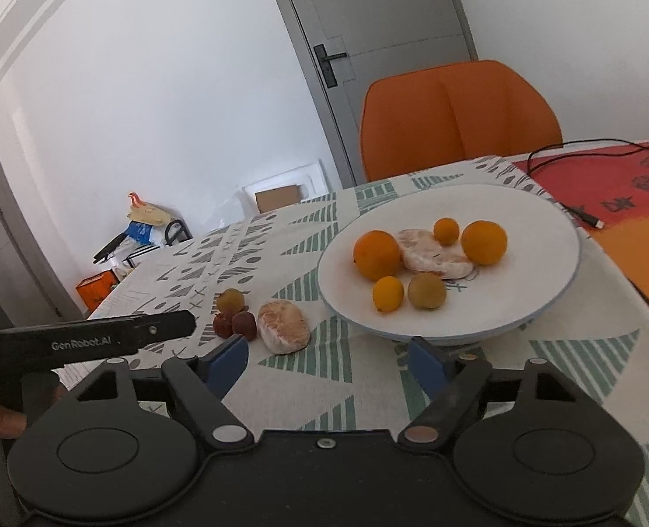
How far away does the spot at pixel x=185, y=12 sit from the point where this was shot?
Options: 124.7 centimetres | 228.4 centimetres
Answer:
124.7 centimetres
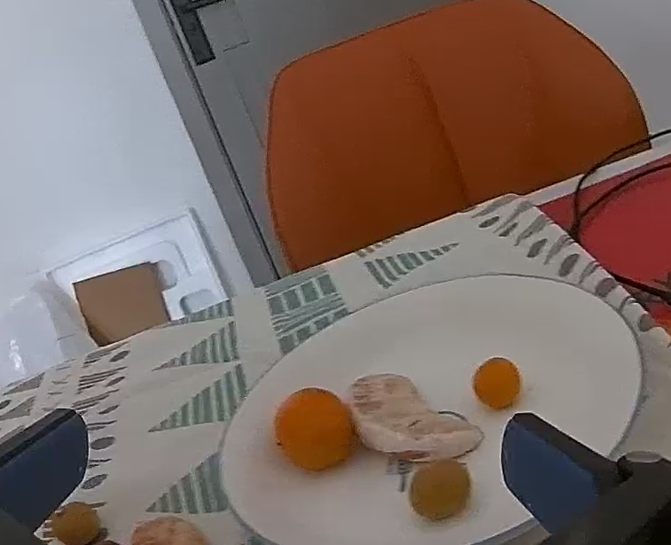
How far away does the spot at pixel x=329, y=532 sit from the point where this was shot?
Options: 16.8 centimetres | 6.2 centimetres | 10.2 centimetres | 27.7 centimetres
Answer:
27.7 centimetres
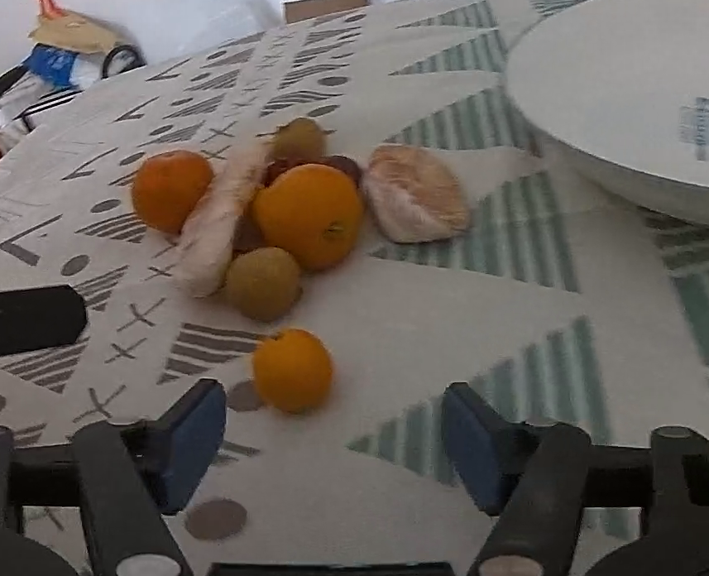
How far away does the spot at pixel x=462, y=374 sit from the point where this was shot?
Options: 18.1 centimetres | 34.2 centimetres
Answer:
18.1 centimetres
